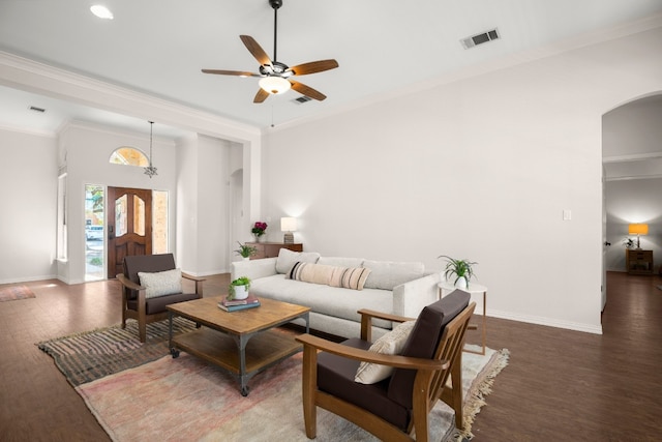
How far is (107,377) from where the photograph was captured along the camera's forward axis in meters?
2.53

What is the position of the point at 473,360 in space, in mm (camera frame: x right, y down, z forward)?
(1273, 1250, 2820)

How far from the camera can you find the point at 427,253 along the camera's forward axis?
4.64m

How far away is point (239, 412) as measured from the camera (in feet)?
6.79

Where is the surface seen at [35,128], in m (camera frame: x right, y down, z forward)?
(-6.42, -2.00, 6.86)

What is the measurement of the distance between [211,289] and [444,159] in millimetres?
4549

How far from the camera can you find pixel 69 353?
2990mm

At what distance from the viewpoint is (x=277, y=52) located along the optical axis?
384 centimetres

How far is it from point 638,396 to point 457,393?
1.49 meters

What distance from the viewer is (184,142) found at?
7.84 m

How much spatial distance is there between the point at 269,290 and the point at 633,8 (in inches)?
188

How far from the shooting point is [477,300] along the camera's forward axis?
430cm

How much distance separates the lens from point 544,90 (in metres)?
3.80

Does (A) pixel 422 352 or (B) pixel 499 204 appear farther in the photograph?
(B) pixel 499 204

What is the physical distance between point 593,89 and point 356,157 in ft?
10.5

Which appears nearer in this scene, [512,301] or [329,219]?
[512,301]

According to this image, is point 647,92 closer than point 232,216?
Yes

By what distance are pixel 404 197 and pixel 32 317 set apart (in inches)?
214

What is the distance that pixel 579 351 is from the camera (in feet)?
9.96

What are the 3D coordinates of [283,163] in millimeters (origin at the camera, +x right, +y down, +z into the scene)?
(-986, -1214, 6602)

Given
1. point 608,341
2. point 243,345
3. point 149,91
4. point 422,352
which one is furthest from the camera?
point 149,91

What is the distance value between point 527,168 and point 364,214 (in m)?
2.42

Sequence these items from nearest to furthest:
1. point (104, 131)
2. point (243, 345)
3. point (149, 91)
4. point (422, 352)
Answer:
point (422, 352) → point (243, 345) → point (149, 91) → point (104, 131)
